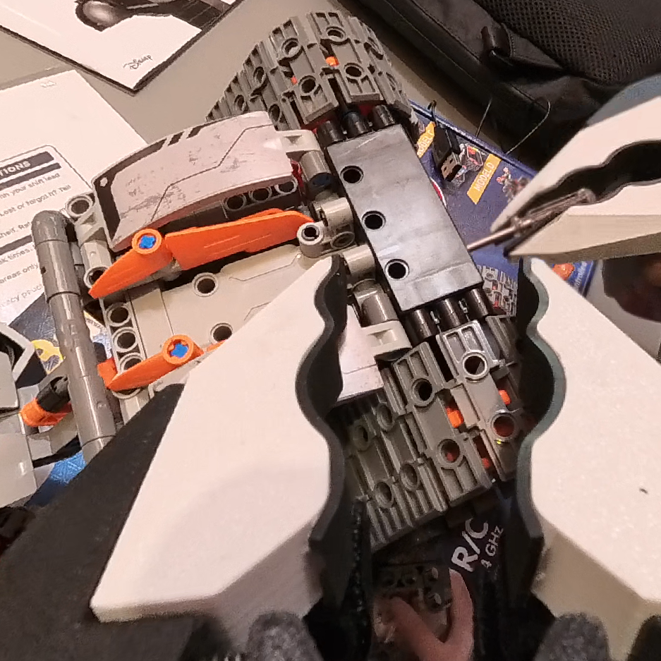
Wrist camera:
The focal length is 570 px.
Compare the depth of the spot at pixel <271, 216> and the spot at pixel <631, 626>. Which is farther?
The spot at pixel <271, 216>.
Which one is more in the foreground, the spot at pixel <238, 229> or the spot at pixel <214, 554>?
The spot at pixel <214, 554>.
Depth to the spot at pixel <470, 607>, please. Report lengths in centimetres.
22.4 cm.
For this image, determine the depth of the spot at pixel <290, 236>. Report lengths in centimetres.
16.1 cm.
